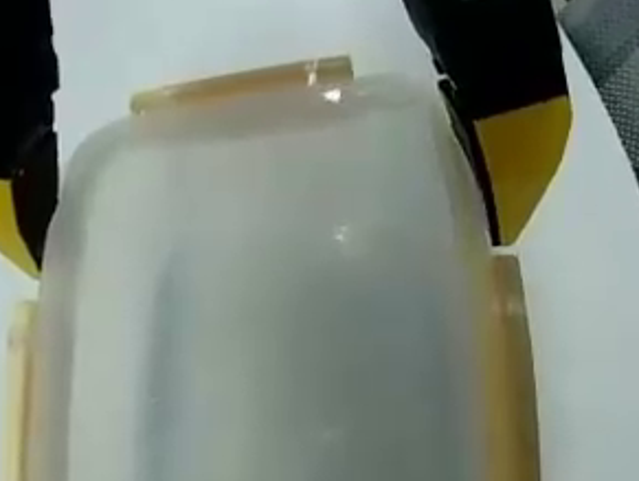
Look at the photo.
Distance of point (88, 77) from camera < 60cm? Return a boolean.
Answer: True
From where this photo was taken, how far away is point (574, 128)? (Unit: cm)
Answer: 19.0
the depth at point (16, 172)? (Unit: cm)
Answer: 8.7
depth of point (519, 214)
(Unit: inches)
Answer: 4.0
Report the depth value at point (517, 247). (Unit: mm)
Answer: 169
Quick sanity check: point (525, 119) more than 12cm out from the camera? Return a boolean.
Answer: False
